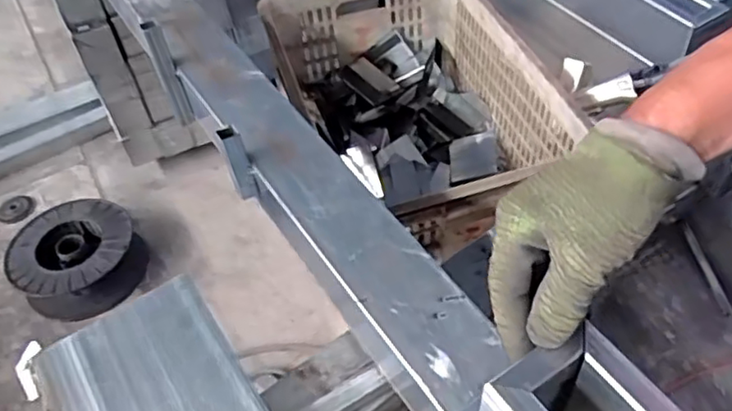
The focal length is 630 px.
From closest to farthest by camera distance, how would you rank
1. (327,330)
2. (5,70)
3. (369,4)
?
(369,4) → (327,330) → (5,70)

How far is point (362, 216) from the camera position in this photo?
592mm

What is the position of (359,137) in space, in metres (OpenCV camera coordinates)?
(-0.009, -0.118, 1.103)

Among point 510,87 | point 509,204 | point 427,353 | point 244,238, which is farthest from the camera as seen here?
point 244,238

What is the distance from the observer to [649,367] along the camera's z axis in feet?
4.017

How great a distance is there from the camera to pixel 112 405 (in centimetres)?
54.1

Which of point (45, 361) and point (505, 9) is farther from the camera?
point (505, 9)

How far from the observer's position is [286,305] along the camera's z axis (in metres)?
1.390

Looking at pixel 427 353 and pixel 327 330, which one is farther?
pixel 327 330

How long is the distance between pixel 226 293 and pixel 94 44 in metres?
0.587

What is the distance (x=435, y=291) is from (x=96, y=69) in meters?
1.132

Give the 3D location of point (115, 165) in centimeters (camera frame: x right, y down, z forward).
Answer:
(-62.7, -10.3, 166.7)

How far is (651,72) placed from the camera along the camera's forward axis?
2.826 ft

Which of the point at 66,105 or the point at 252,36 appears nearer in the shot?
the point at 252,36

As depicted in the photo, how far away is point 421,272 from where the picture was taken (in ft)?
1.777

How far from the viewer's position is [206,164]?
166.6 centimetres

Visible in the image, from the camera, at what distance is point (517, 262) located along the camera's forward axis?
377 mm

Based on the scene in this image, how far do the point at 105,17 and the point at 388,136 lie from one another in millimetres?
669

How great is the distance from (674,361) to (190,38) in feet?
3.530

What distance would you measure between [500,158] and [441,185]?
0.116 metres

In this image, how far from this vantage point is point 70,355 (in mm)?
573

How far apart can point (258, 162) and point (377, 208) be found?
137mm

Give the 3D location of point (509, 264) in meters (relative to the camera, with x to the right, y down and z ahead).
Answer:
(0.087, 0.036, 0.379)
